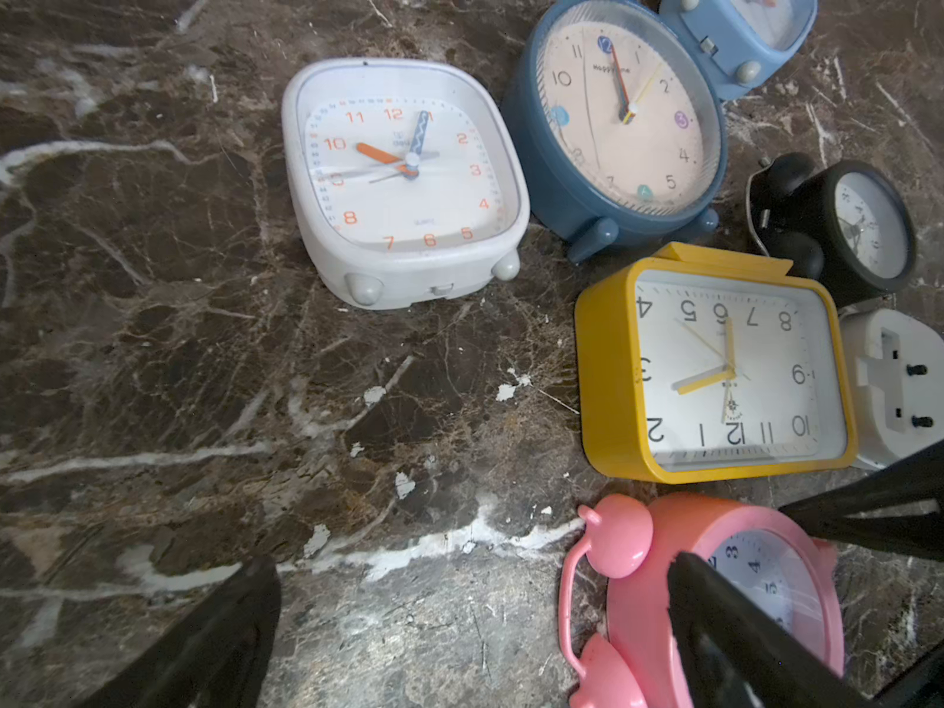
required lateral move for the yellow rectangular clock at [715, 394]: right
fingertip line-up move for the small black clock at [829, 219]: right by 21 centimeters and up by 5 centimeters
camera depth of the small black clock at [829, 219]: 23 centimeters
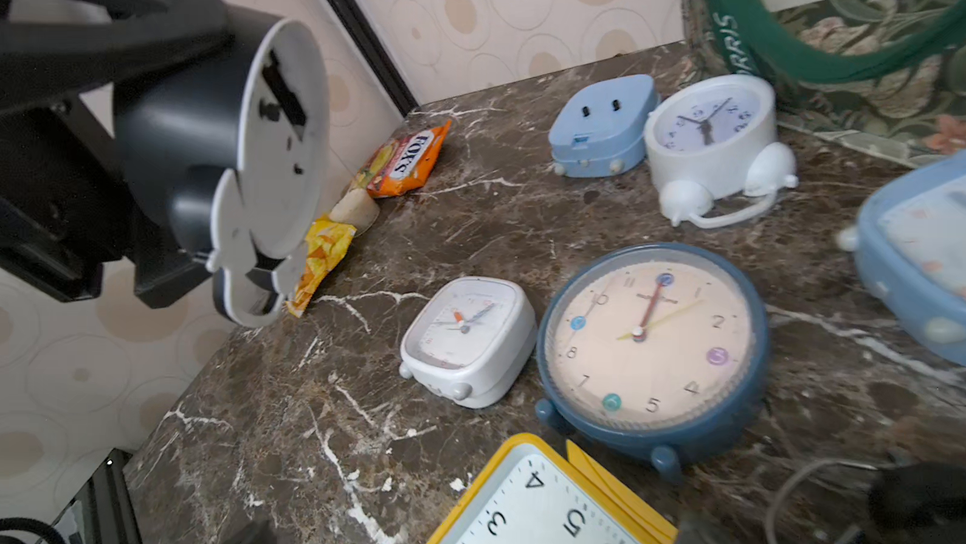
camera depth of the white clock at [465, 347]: 30 centimeters
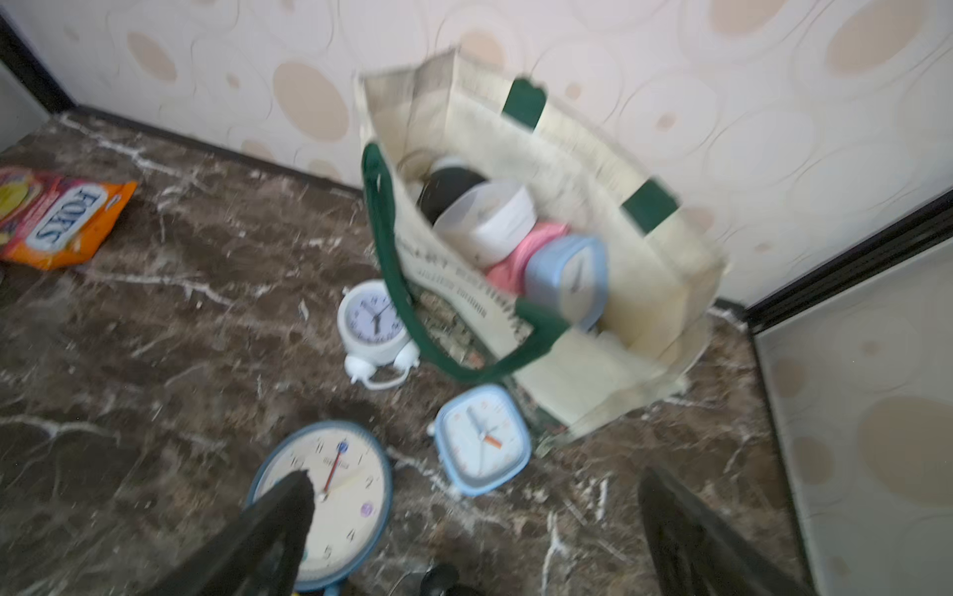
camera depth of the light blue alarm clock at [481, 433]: 35 centimeters
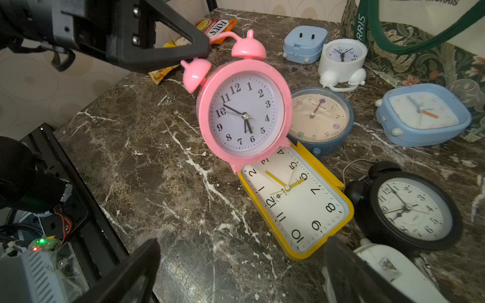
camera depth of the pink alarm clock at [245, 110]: 19 centimeters
